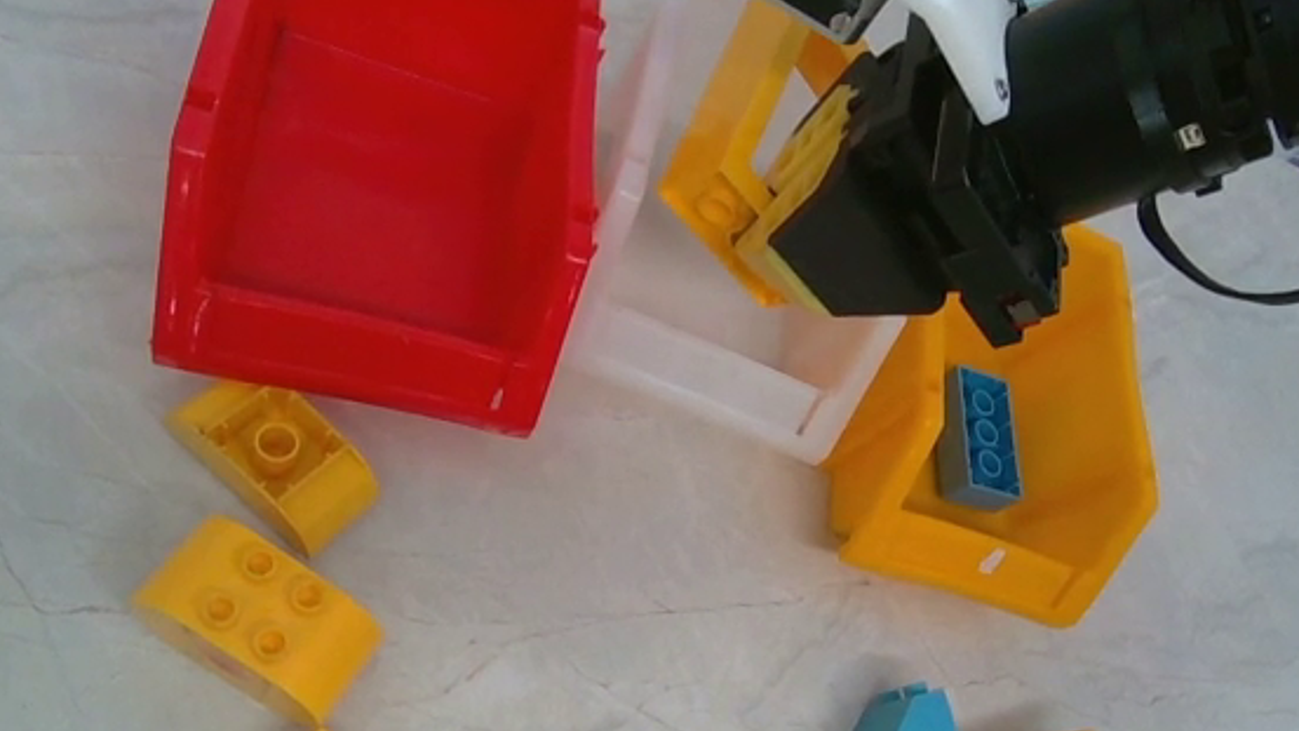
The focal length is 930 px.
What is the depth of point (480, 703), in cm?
30.7
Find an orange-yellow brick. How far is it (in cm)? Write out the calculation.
Pixel: (238, 602)
Endpoints: (170, 561), (354, 679)
Size in the image = sqrt((354 - 170)^2 + (679 - 561)^2) = 219 px
Actual size ≈ 6.0 cm
Distance from the camera = focal length * actual size / size in the image = 930 * 6.0 / 219 = 25.5 cm
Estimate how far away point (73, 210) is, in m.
0.307
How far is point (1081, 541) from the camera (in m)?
0.395
